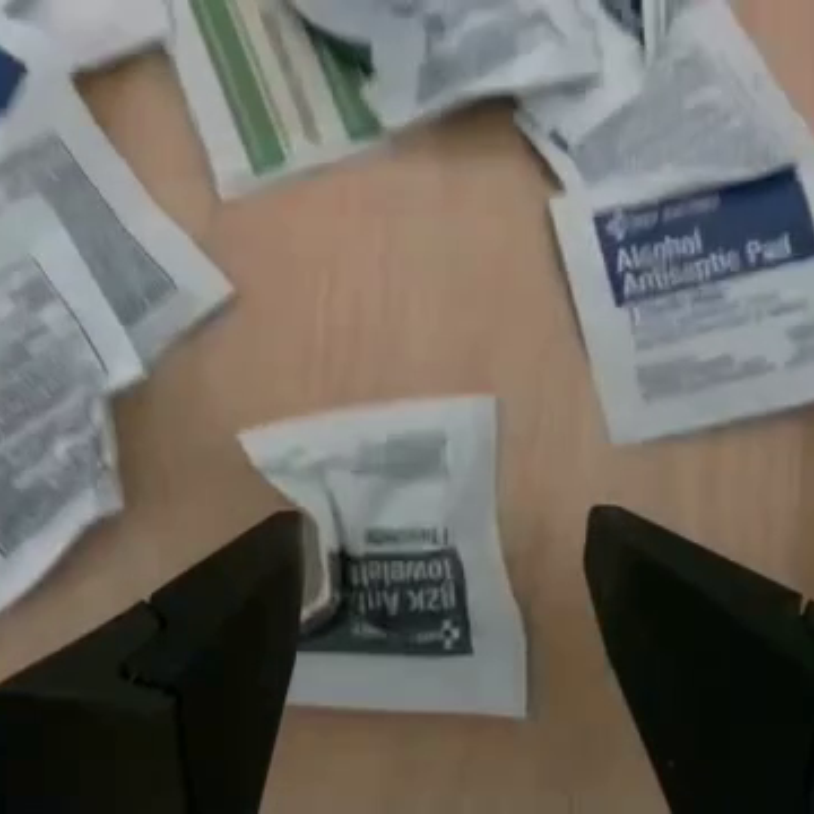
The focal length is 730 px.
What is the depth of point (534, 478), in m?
0.135
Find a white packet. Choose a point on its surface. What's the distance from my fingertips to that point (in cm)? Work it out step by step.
Where the fingertips would meet: at (444, 532), depth ≈ 10.9 cm
White packet: at (380, 471), depth ≈ 13.1 cm
Ahead = object depth - fingertip depth = 13.1 - 10.9 = 2.2 cm
Right of the fingertips ≈ -0.9 cm
Down from the fingertips ≈ -0.7 cm
Straight-line distance = √(ahead² + right² + down²) = √(2.2² + (-0.9)² + (-0.7)²) = 2.5 cm
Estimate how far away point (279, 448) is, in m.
0.134
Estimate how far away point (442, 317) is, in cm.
14.0
